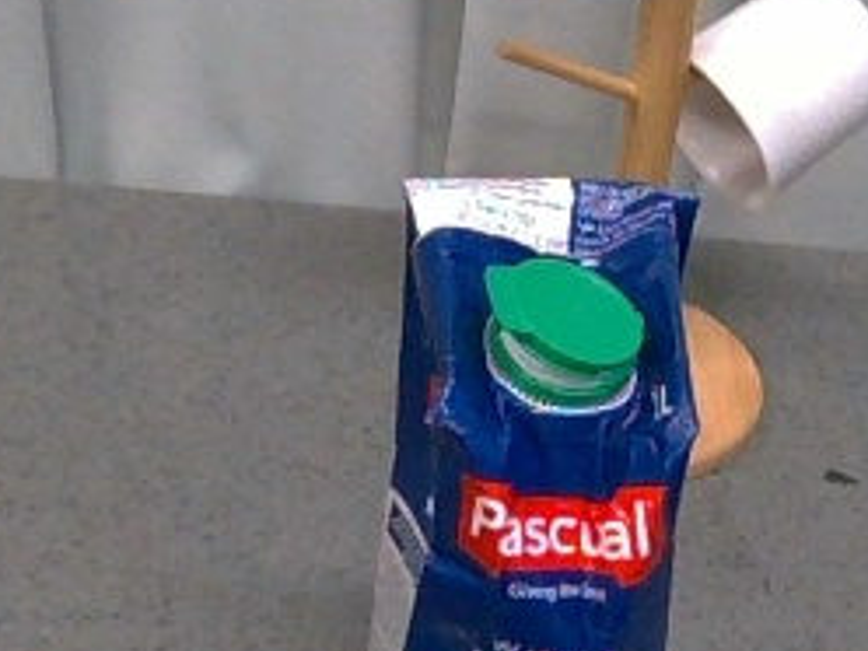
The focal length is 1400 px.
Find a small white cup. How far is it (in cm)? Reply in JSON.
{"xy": [792, 68], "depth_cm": 50.9}
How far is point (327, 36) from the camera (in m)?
0.668
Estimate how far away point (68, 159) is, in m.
0.727
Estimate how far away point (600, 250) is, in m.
0.306
